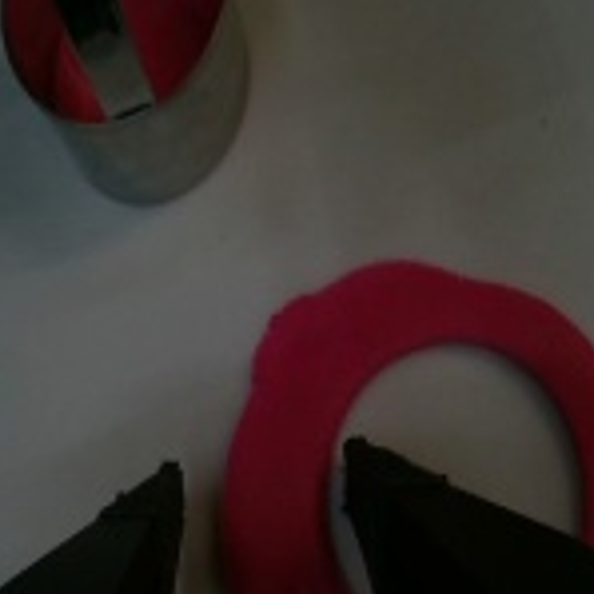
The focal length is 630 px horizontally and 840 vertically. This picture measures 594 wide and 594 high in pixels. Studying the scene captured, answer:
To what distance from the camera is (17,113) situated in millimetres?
197

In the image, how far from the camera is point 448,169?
0.182 m

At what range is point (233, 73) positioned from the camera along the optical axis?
177 mm

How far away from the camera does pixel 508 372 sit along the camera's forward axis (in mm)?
167

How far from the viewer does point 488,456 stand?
163 mm

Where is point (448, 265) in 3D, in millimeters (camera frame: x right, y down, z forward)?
(41, -6, 175)

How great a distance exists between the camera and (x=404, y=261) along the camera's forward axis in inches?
6.83

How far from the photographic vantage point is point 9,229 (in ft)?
0.614

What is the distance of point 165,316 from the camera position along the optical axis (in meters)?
0.177

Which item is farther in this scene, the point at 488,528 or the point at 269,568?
the point at 269,568

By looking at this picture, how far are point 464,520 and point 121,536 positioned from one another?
0.056 metres

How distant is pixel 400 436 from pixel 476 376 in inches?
0.92

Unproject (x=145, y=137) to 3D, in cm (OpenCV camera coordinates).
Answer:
(-3.9, -3.0, 16.1)

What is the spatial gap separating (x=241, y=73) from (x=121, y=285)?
57 millimetres

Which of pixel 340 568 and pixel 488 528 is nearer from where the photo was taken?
pixel 488 528

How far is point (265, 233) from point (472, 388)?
6.5 centimetres

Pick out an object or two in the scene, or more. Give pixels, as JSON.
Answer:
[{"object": "dough ring", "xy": [464, 300]}]
